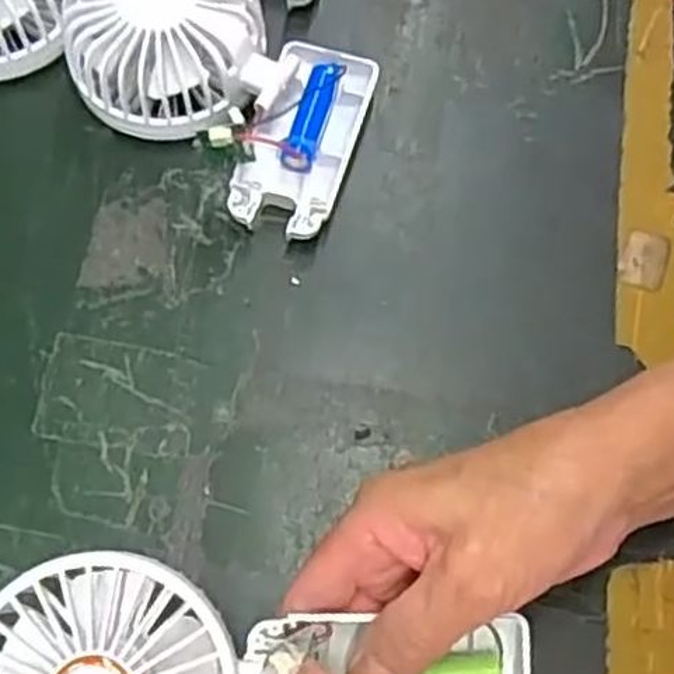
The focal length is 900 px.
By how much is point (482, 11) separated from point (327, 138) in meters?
0.110

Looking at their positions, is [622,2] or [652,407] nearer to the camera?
[652,407]

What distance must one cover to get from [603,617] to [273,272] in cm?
19.0

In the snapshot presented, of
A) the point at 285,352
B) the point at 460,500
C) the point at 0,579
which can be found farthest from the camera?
the point at 285,352

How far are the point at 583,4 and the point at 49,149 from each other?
26.2cm

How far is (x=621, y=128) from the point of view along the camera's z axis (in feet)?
1.390

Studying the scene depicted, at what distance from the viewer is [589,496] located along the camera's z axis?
0.906 feet

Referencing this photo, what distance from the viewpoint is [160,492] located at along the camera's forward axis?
1.138 ft

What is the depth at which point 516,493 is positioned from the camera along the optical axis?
274mm

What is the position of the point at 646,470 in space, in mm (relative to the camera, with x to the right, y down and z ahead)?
(99, 43, 289)

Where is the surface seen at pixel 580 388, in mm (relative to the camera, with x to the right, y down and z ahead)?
(99, 21, 371)

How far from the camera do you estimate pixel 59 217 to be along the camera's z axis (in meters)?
0.390

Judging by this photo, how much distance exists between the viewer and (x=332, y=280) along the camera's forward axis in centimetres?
38.4

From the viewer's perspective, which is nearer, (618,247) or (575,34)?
(618,247)

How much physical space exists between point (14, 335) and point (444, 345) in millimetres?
179

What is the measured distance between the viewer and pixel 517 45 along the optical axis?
433 mm

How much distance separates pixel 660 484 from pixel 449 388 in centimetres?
9.9

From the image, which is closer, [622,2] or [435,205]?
[435,205]

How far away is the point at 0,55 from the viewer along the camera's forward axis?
400 mm

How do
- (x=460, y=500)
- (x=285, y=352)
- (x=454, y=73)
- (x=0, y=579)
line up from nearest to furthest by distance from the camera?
(x=460, y=500) → (x=0, y=579) → (x=285, y=352) → (x=454, y=73)

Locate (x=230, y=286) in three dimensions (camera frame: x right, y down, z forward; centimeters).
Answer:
(-4.5, -2.1, 38.3)

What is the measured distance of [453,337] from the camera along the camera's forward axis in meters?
0.379

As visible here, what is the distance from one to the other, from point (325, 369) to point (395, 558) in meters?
0.099
